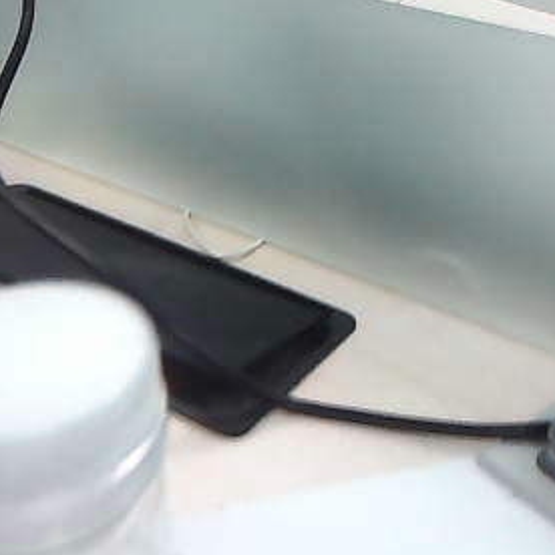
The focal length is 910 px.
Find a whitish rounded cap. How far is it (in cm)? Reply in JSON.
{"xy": [23, 399], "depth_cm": 13.6}
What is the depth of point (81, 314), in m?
0.155
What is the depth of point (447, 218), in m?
0.485
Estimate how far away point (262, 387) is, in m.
0.422
